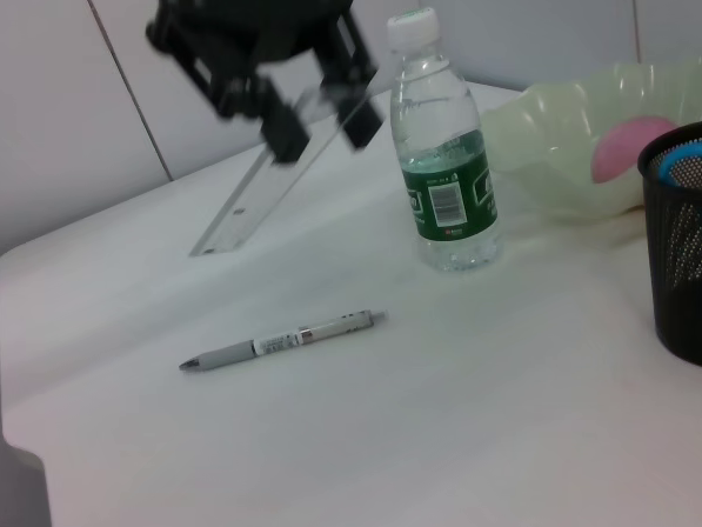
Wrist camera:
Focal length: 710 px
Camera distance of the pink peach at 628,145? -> 0.505 m.
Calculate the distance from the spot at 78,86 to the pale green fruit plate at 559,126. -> 0.525 m.
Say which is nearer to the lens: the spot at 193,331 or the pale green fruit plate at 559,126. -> The spot at 193,331.
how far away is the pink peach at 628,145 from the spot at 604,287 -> 0.117 m.
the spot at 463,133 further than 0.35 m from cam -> Yep.
